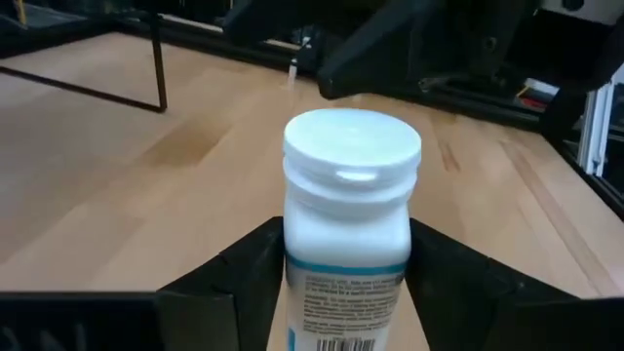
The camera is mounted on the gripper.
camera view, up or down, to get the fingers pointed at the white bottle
up

